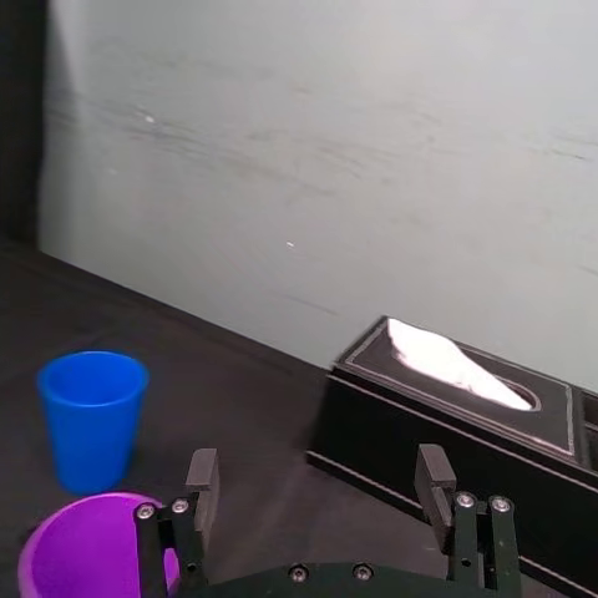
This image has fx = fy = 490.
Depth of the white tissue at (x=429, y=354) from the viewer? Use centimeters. Its depth is about 38.0 cm.
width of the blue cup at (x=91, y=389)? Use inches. Best guess: 2.1 in.
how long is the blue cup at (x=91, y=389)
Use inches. My estimate is 3.6 in.
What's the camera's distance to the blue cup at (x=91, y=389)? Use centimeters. The blue cup at (x=91, y=389) sits about 34.9 cm away.
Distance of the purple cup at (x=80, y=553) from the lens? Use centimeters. I'd estimate 23.4 cm.
